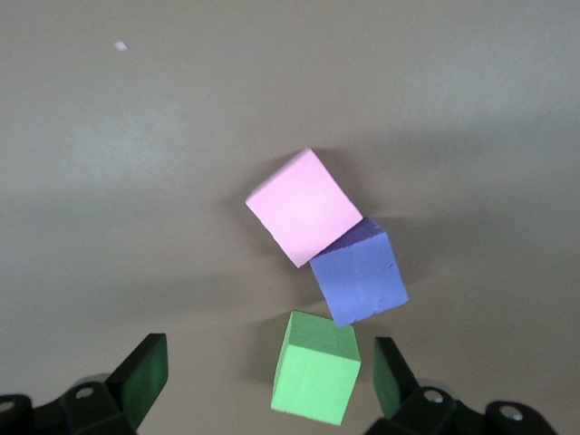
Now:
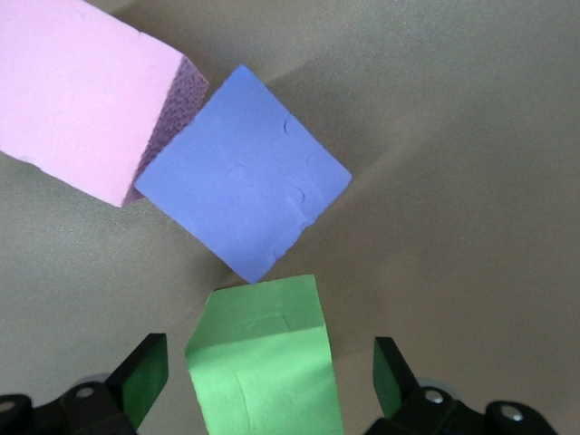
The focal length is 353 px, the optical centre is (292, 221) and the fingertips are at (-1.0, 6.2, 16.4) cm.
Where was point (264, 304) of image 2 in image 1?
[326, 333]
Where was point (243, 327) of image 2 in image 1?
[316, 343]
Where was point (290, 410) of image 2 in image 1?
[321, 396]
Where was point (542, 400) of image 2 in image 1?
out of view
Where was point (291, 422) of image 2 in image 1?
[319, 402]
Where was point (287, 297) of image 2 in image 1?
[339, 335]
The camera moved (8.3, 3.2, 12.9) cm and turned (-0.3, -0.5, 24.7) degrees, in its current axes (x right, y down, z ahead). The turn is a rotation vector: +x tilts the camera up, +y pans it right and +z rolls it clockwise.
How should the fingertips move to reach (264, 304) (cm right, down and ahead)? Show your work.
Match in image 1: (326, 333)
Lens distortion: small
With the camera's turn undone = (326, 333) rotated by (0.3, 0.5, -24.7) degrees = (372, 306)
Shift in x = 372 - 264 = 108 px
Pixels from centre = 372 - 292 = 80 px
Depth = (focal length * move right - pixels from centre * move ahead) / shift = (353 * 8.3 - 80 * 12.9) / 108 = (2929.9 - 1032) / 108 = 1897.9 / 108 = 17.6 cm
Right of the camera = (x - centre x) * depth / focal length = (264 - 292) * 17.6 / 353 = -1.4 cm
Down from the camera = (y - centre y) * depth / focal length = (304 - 221) * 17.6 / 353 = 4.1 cm
From the fingertips = (right, down, depth) - fingertips = (-1.4, 4.1, 17.6) - (-1.0, 6.2, 16.4) = (-0.4, -2.1, 1.2) cm
If I closed now, would that point be between the fingertips? no
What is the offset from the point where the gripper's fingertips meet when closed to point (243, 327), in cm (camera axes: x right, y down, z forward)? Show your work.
Match in image 1: (316, 343)
Lens distortion: small
With the camera's turn undone = (316, 343) rotated by (0.3, 0.5, -24.7) degrees = (367, 319)
Shift in x = 367 - 243 = 124 px
Pixels from centre = 367 - 292 = 75 px
Depth = (focal length * move right - pixels from centre * move ahead) / shift = (353 * 8.3 - 75 * 12.9) / 124 = (2929.9 - 967.5) / 124 = 1962.4 / 124 = 15.8 cm
Right of the camera = (x - centre x) * depth / focal length = (243 - 292) * 15.8 / 353 = -2.2 cm
Down from the camera = (y - centre y) * depth / focal length = (327 - 221) * 15.8 / 353 = 4.7 cm
From the fingertips = (right, down, depth) - fingertips = (-2.2, 4.7, 15.8) - (-1.0, 6.2, 16.4) = (-1.2, -1.5, -0.6) cm
If I closed now, would that point be between the fingertips? maybe
